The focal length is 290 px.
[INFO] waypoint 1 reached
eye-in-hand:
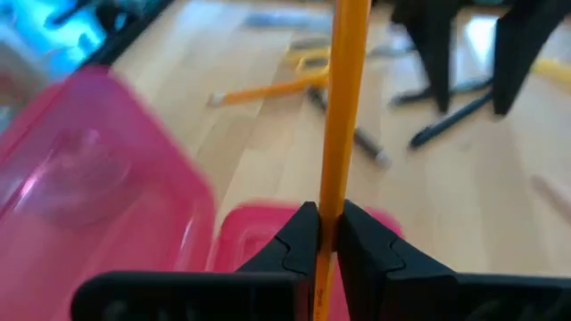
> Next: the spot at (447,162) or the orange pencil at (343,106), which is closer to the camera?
the orange pencil at (343,106)
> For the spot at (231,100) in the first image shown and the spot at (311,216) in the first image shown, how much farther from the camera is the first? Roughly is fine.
27 cm
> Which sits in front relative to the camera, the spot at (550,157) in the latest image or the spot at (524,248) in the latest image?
the spot at (524,248) in the latest image
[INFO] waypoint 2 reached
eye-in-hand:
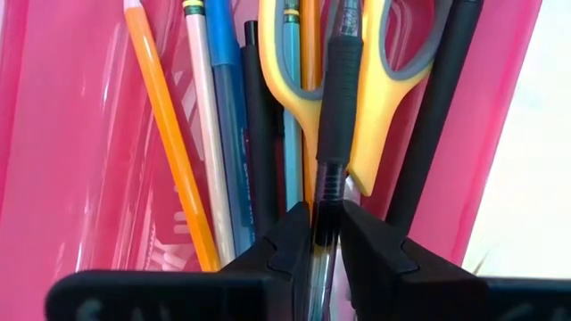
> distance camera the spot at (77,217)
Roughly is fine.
11 cm
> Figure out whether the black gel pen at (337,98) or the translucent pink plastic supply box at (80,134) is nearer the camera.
the black gel pen
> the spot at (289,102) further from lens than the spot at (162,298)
yes
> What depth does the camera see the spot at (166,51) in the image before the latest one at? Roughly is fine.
42 cm
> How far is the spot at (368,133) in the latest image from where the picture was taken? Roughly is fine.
9 cm
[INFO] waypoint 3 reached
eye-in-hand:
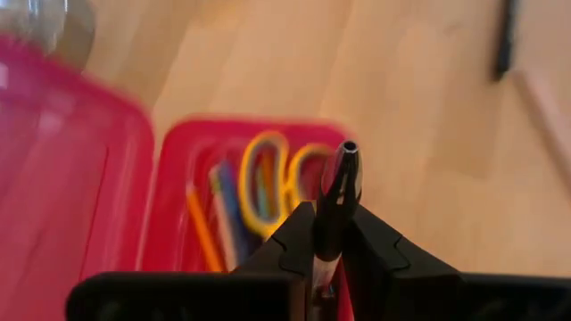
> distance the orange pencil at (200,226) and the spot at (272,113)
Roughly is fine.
11 cm
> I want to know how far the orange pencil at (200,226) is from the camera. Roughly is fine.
22 cm
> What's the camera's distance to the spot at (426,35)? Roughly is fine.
25 cm
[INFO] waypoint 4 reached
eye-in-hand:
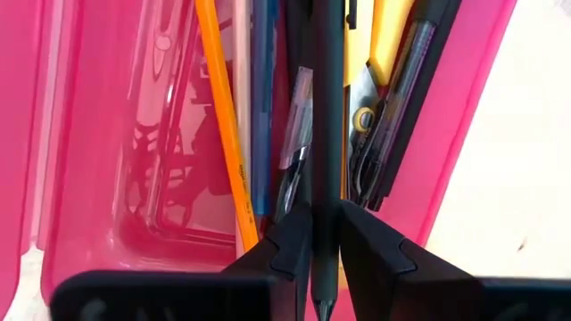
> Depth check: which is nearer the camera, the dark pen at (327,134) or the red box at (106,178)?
the dark pen
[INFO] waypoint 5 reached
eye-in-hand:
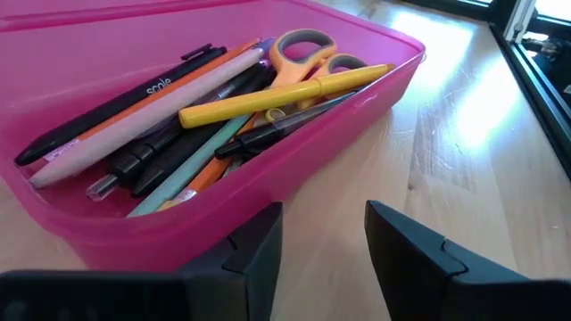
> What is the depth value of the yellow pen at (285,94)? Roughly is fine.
16 cm
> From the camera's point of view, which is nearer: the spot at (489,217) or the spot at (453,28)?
the spot at (489,217)
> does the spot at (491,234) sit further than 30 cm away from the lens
no
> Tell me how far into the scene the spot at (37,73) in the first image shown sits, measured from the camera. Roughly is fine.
21 cm
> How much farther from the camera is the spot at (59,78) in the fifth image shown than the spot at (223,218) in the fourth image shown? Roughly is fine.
3 cm
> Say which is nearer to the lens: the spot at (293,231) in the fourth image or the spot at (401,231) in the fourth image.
the spot at (293,231) in the fourth image
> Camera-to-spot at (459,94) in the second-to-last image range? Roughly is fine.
15 cm
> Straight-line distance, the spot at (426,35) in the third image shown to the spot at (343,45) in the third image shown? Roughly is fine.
7 cm
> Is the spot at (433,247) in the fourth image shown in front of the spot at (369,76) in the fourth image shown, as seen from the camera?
no
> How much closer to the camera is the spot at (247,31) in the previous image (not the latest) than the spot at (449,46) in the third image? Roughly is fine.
14 cm
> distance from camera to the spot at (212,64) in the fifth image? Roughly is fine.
18 cm
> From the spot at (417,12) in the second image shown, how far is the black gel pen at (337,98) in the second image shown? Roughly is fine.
6 cm
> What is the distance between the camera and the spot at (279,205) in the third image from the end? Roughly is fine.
21 cm
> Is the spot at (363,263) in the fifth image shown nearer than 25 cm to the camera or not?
yes
